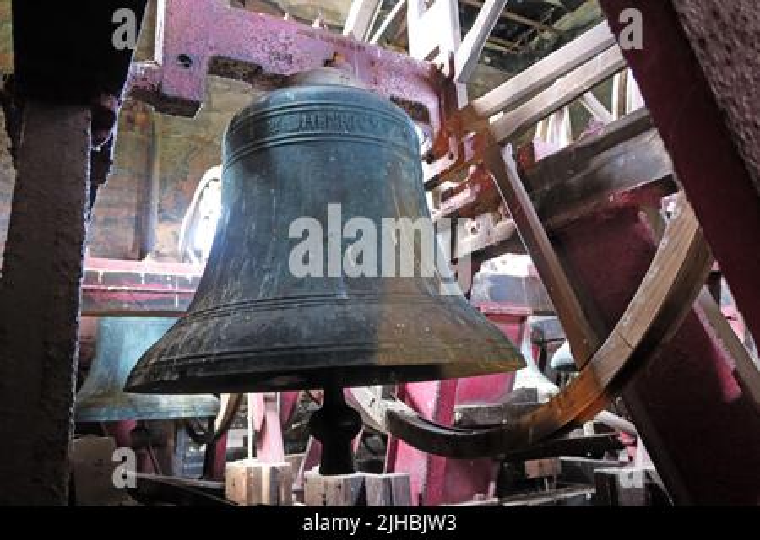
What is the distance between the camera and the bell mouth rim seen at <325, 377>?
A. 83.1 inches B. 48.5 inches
A. 83.1 inches
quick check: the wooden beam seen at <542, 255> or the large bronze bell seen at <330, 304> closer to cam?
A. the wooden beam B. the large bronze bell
B. the large bronze bell
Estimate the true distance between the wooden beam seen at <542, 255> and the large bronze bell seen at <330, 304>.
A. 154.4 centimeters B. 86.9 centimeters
B. 86.9 centimeters
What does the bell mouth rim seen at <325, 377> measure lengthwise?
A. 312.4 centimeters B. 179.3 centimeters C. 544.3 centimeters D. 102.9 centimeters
D. 102.9 centimeters
